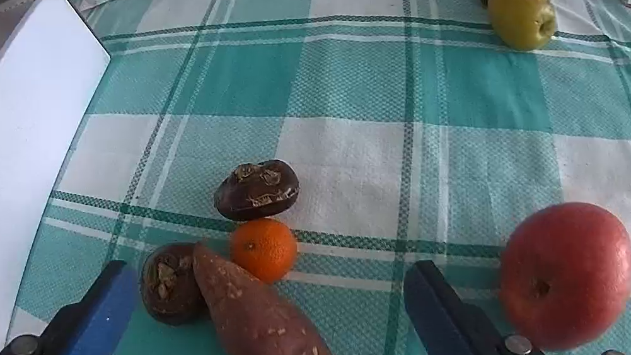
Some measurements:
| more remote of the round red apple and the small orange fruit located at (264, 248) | the small orange fruit |
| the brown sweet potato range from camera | 152 millimetres |
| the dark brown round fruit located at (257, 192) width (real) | 30 millimetres |
